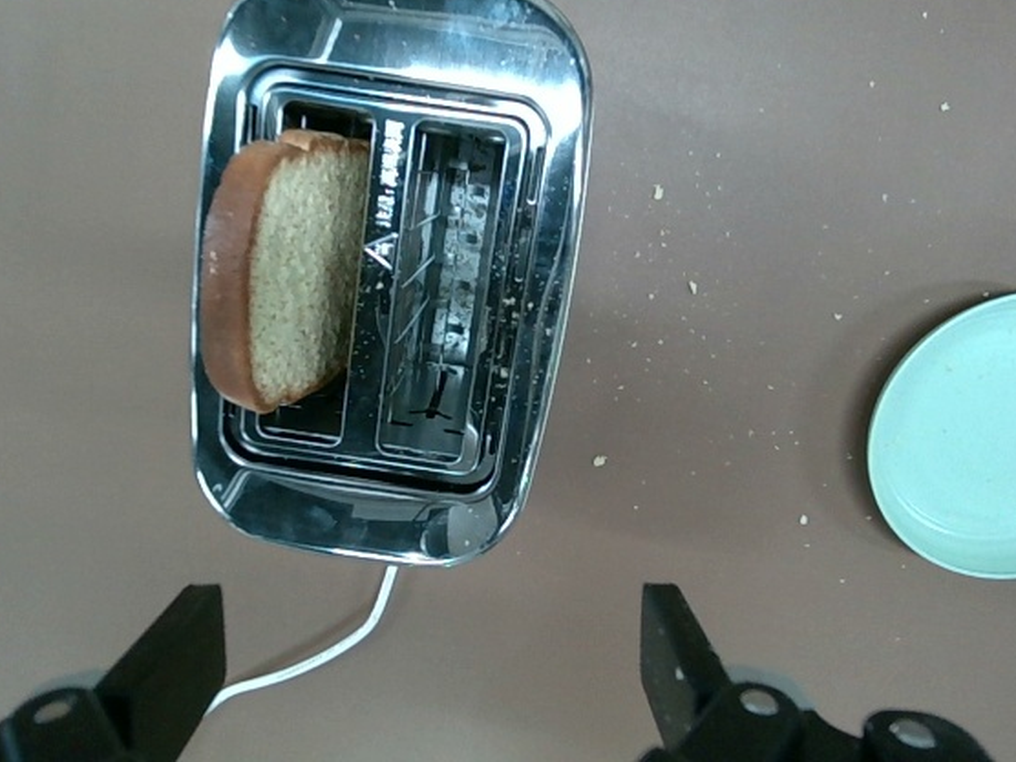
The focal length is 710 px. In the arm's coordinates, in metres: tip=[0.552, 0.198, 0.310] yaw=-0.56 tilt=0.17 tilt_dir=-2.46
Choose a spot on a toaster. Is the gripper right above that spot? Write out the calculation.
Toaster: pixel (402, 465)
Spot straight below the gripper: (471, 402)
Gap right in the image ≈ -0.030 m
Gap up in the image ≈ -0.027 m
Image right, in the arm's axes = (cos(yaw), sin(yaw)) = (cos(-0.56), sin(-0.56)) = (0.847, -0.531)
Image up, in the arm's axes = (-sin(yaw), cos(yaw)) = (0.531, 0.847)
Move = gap right * image right + gap up * image up = -0.030 * (0.847, -0.531) + (-0.027) * (0.531, 0.847) = (-0.040, -0.007) m
Goal = tip + move = (0.552, 0.198) + (-0.040, -0.007) = (0.512, 0.191) m
Length of the move = sqrt((-0.040)^2 + (-0.007)^2) = 0.041 m
Lined up (within 0.02 m)? 0.041 >= 0.02, so no
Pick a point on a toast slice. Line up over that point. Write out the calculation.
Toast slice: pixel (284, 223)
Spot straight below the gripper: (471, 402)
Gap right in the image ≈ -0.064 m
Gap up in the image ≈ 0.077 m
Image right, in the arm's axes = (cos(yaw), sin(yaw)) = (cos(-0.56), sin(-0.56)) = (0.847, -0.531)
Image up, in the arm's axes = (-sin(yaw), cos(yaw)) = (0.531, 0.847)
Move = gap right * image right + gap up * image up = -0.064 * (0.847, -0.531) + 0.077 * (0.531, 0.847) = (-0.013, 0.099) m
Goal = tip + move = (0.552, 0.198) + (-0.013, 0.099) = (0.539, 0.297) m
Length of the move = sqrt((-0.013)^2 + 0.099^2) = 0.100 m
Already lined up (within 0.02 m)? 0.100 >= 0.02, so no
